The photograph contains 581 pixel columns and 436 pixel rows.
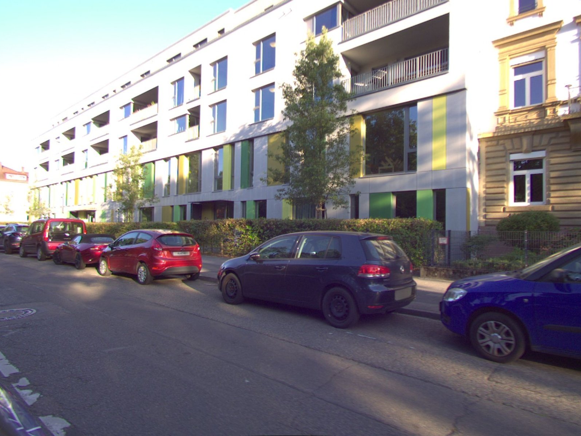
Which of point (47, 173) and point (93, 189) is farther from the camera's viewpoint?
point (47, 173)

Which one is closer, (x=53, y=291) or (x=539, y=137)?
(x=53, y=291)

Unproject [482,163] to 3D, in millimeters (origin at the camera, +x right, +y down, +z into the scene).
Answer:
(8072, -2234, 15182)

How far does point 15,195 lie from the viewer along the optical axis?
6758 cm

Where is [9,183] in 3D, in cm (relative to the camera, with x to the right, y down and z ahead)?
(-5160, -622, 6679)

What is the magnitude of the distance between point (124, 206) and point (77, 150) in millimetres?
19575

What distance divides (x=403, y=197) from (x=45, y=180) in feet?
165

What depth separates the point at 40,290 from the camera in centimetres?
833

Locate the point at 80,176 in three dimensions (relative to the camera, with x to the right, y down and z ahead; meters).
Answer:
(-23.71, -4.60, 40.92)

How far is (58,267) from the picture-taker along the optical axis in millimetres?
13990

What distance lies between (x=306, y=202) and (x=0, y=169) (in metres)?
78.1

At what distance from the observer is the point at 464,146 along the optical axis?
46.1 ft

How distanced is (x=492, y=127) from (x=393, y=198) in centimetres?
486

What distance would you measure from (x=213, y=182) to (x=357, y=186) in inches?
454

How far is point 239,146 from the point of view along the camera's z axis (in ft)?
75.2

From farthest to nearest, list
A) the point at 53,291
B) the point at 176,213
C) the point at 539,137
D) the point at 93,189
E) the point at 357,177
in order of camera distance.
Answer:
the point at 93,189, the point at 176,213, the point at 357,177, the point at 539,137, the point at 53,291

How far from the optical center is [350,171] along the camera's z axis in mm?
14689

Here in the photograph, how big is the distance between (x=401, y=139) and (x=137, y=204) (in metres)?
18.7

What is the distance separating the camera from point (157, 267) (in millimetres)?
9362

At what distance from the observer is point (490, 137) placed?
1488 centimetres

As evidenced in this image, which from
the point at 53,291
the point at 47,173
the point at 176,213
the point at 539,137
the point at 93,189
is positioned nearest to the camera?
the point at 53,291

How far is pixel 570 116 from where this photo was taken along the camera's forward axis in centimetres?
1234

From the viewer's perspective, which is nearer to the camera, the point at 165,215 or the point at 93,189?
the point at 165,215
